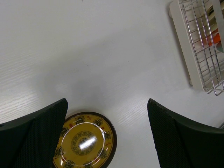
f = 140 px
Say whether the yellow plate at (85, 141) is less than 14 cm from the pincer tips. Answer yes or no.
No.
